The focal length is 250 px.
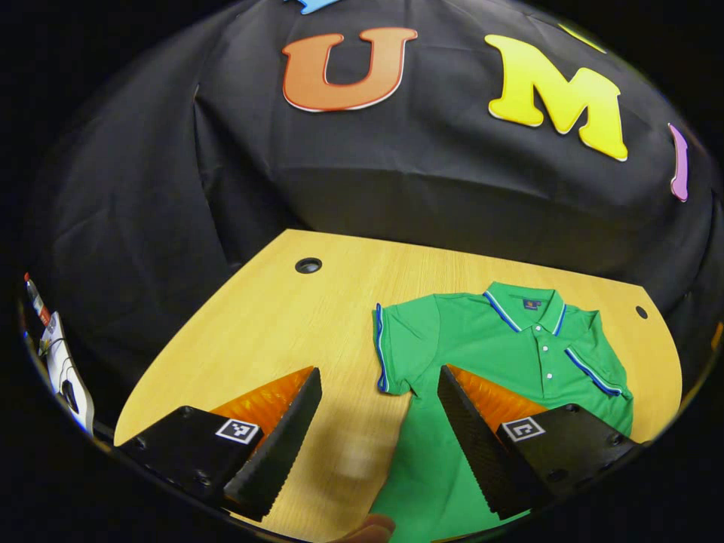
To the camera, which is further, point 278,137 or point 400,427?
point 278,137

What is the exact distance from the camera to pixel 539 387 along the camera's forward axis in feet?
0.657

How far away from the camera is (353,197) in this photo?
473 millimetres

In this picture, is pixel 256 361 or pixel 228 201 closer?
pixel 256 361

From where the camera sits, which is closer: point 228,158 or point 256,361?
point 256,361

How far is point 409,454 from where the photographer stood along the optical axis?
0.514 feet

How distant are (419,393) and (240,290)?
320mm

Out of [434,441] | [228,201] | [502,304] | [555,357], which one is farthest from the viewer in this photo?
[228,201]

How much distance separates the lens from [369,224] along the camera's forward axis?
50.5cm

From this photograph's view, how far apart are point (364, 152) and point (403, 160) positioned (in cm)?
7.6

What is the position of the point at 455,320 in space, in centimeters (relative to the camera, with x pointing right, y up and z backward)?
(12.9, -7.8, -31.2)

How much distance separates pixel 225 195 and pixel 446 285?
57.1cm

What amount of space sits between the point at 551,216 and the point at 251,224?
27.50 inches

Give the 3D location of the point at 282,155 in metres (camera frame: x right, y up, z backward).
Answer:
(-0.175, 0.281, -0.444)

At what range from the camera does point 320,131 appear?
40.0cm

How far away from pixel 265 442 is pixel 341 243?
1.509ft

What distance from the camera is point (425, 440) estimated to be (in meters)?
0.168

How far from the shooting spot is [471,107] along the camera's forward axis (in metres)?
0.300

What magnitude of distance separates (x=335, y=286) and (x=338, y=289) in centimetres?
1.0

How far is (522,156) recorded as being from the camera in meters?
0.318

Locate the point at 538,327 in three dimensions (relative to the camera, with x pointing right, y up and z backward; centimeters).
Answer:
(26.2, -9.5, -28.0)

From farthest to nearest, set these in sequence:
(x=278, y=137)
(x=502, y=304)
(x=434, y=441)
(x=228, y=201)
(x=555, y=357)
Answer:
(x=228, y=201)
(x=278, y=137)
(x=502, y=304)
(x=555, y=357)
(x=434, y=441)

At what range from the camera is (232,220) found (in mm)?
566
